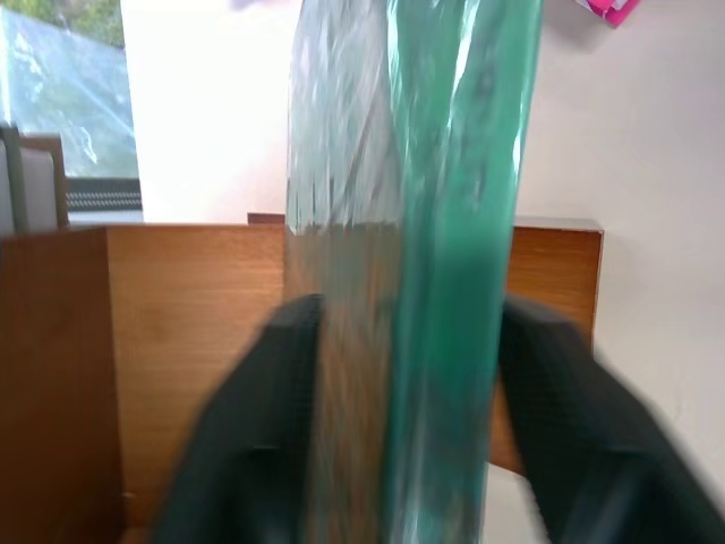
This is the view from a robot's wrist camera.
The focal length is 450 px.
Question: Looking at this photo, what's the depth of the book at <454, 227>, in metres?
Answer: 0.067 m

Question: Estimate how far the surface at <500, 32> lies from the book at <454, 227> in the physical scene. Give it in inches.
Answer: 1.2 in

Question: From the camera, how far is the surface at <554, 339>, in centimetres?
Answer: 7.6 cm

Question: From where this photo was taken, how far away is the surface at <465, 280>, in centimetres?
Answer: 6.8 cm

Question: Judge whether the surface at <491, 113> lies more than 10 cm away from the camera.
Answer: no

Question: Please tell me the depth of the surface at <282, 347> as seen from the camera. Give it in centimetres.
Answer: 7.5 cm

